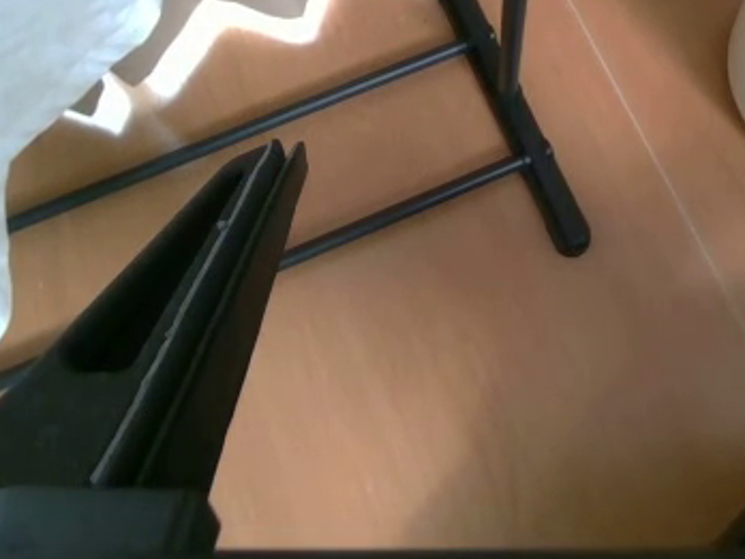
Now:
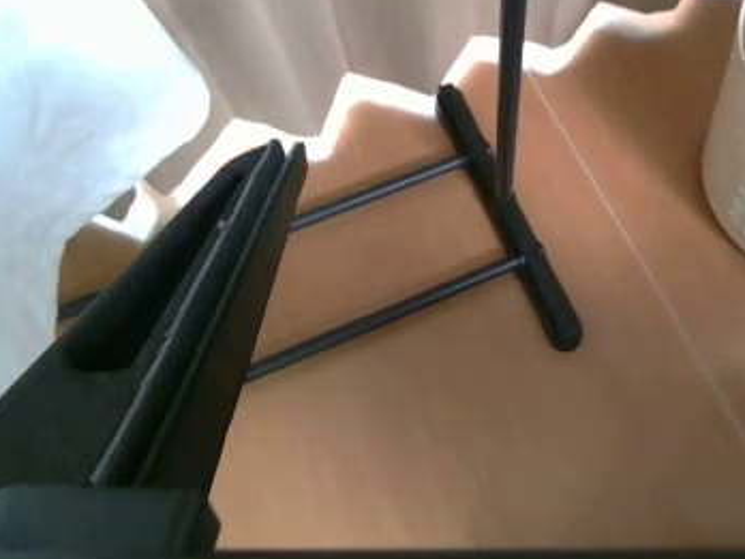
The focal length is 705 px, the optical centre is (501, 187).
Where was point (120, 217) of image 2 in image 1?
[89, 111]
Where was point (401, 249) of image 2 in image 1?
[396, 145]
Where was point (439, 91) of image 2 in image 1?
out of view
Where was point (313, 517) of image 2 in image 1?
[311, 424]
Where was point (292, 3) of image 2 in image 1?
out of view
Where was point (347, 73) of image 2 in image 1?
out of view
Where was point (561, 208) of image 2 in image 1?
[571, 100]
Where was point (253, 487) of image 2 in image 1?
[249, 394]
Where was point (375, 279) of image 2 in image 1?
[369, 178]
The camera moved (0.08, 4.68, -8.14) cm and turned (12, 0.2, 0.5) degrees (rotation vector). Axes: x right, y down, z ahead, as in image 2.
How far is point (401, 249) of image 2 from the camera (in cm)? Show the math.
Same point in image 1: (396, 145)
Lens distortion: small
Without the rotation = (396, 145) rotated by (-12, -0.2, -0.5) degrees = (393, 294)
Shift in y = 294 - 249 = 45 px
Pixels from centre = 294 - 187 = 107 px
Depth = (focal length * move down - pixels from centre * move ahead) / shift = (705 * 4.68 - 107 * (-8.14)) / 45 = (3299.4 - (-870.98)) / 45 = 4170.38 / 45 = 92.7 cm
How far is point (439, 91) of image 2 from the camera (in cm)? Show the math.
Same point in image 1: out of view, so can't triangulate
Depth ≈ 102.1 cm
